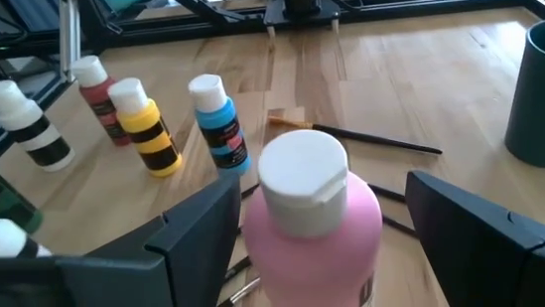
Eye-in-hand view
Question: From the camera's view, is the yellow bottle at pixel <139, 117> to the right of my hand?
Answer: no

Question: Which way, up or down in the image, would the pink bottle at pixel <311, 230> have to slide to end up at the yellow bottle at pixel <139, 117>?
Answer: up

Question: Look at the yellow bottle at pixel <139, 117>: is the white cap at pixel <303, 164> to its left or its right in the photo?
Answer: right

